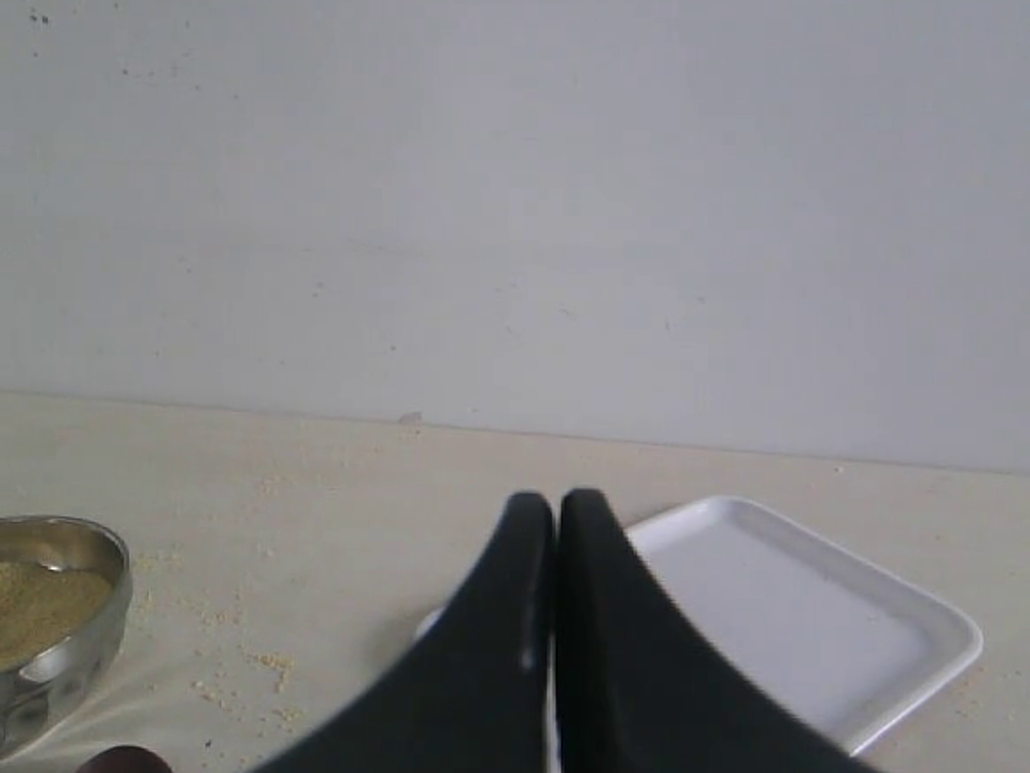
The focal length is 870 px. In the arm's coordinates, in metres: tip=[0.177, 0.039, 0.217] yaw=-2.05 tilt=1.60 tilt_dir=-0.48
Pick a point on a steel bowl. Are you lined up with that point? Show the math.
Steel bowl: at (45, 685)
Where the gripper would land if lowered vertically: below the picture
Gap right in the picture ≈ -0.214 m
Gap up in the picture ≈ 0.195 m
Picture right, in the arm's axes = (cos(yaw), sin(yaw)) = (cos(-2.05), sin(-2.05)) = (-0.461, -0.887)
Picture up, in the arm's axes = (-sin(yaw), cos(yaw)) = (0.887, -0.461)
Move = gap right × picture right + gap up × picture up = -0.214 × (-0.461, -0.887) + 0.195 × (0.887, -0.461) = (0.272, 0.100) m
New position = tip + move = (0.177, 0.039) + (0.272, 0.100) = (0.449, 0.139) m
Length of the move = √(0.272² + 0.100²) = 0.290 m
Lined up (within 0.02 m)? 0.290 ≥ 0.02, so no
